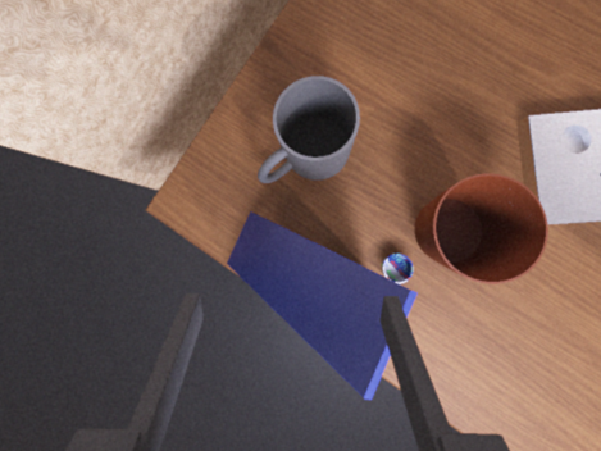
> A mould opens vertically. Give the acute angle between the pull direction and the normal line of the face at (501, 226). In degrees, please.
84 deg
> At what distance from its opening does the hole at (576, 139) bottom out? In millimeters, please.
12mm
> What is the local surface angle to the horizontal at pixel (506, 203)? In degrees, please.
84 deg
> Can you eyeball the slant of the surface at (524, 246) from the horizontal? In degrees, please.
85 deg
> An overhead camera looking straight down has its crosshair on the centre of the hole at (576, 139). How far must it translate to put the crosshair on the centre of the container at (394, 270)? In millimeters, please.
230mm
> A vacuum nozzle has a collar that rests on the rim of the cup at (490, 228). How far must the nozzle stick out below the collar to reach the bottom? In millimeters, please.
96mm
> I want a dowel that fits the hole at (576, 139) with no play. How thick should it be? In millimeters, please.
30mm
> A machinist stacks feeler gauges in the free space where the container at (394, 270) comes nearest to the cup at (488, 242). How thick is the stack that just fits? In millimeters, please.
18mm
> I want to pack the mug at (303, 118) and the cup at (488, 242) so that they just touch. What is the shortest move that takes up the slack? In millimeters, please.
91mm
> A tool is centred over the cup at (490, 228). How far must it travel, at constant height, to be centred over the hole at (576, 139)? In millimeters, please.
158mm
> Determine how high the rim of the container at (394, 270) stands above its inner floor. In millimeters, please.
17mm
